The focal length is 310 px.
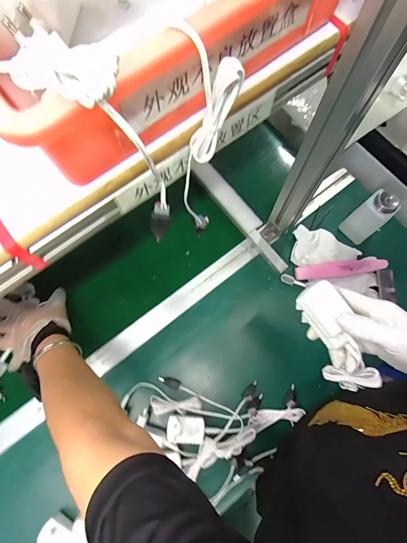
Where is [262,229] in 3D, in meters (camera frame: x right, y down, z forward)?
(0.119, -0.085, 0.636)

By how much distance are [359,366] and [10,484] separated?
0.628 meters

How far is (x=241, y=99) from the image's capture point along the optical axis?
25.0cm

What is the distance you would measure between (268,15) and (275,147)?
1.931 ft

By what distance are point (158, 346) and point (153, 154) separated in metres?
0.425

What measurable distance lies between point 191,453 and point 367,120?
77.7cm

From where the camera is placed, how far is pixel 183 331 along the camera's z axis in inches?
23.31

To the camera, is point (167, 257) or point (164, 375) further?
point (167, 257)

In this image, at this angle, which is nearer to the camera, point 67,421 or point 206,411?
point 67,421

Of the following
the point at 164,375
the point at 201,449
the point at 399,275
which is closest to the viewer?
the point at 201,449

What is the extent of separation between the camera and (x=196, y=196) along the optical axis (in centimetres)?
65.7

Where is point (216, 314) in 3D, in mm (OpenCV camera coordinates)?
(26, 81, 598)

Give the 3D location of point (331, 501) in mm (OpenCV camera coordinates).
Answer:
(204, 365, 497)

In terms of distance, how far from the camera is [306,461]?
52.8cm

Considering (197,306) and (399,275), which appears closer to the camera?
(197,306)

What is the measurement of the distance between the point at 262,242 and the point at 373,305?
285 mm

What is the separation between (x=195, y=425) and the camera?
1.718ft

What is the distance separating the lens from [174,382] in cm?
54.9

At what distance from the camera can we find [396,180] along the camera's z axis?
0.708m

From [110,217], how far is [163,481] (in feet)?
0.670

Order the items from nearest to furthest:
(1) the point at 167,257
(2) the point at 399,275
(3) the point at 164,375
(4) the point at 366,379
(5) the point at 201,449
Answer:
(4) the point at 366,379 → (5) the point at 201,449 → (3) the point at 164,375 → (1) the point at 167,257 → (2) the point at 399,275

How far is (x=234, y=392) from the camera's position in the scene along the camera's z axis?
56.1 cm

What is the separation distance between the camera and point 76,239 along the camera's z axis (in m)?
0.250
